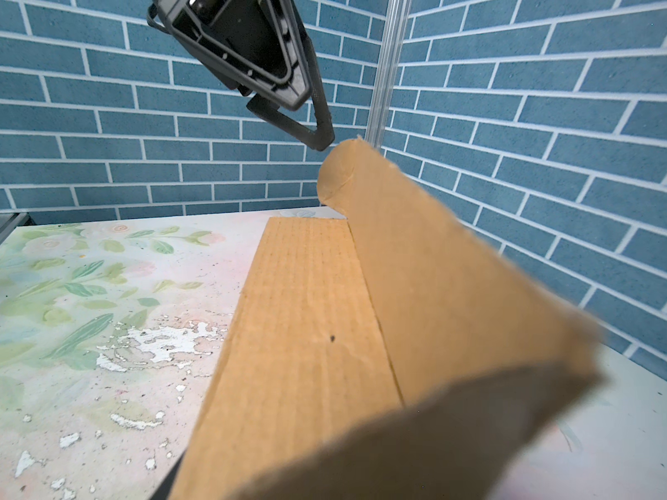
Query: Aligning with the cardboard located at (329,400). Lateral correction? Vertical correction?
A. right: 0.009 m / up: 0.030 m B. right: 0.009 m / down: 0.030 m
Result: A.
